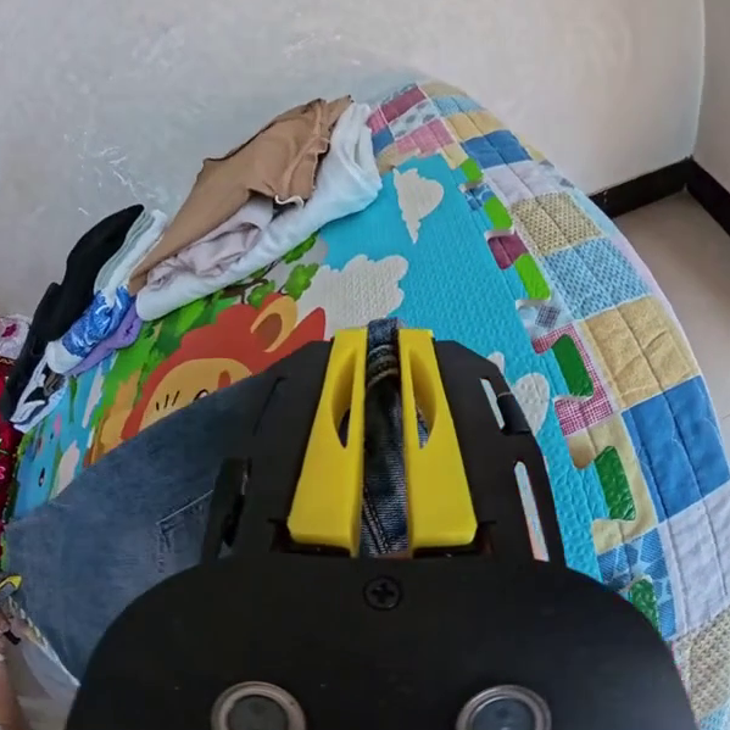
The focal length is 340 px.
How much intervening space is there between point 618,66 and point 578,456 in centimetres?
110.3

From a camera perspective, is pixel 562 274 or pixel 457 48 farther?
pixel 457 48

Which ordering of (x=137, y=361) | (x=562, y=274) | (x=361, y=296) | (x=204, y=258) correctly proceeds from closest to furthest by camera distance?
(x=562, y=274), (x=361, y=296), (x=204, y=258), (x=137, y=361)

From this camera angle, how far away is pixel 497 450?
0.075m

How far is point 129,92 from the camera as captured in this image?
0.526m

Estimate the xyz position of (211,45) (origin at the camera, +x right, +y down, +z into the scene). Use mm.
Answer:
(-342, -670, 488)

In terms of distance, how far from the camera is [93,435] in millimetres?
598

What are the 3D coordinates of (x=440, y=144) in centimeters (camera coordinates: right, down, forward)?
(11.3, -32.7, 43.7)

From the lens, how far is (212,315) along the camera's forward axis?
535 mm

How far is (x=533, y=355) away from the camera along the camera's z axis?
0.839 feet

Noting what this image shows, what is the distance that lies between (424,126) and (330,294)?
350mm

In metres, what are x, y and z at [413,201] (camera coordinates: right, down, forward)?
(0.063, -0.209, 0.406)

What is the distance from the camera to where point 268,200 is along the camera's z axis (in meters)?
0.435

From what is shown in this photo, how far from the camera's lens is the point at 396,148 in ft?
1.600

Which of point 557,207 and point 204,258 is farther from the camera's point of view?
point 204,258

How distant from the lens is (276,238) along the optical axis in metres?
0.458

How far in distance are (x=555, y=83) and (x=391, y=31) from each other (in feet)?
1.540

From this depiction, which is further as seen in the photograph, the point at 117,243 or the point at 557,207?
the point at 117,243

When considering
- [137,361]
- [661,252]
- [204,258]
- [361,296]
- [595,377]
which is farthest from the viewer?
[661,252]

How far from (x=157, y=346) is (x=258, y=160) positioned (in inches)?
15.67

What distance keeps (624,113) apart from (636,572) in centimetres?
122.8

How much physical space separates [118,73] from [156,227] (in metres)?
0.399

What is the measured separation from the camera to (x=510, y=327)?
276 millimetres
